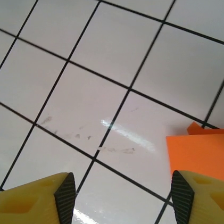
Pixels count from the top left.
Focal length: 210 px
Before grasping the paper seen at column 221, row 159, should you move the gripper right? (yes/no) yes
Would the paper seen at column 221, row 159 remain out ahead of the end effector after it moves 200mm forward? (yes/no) no
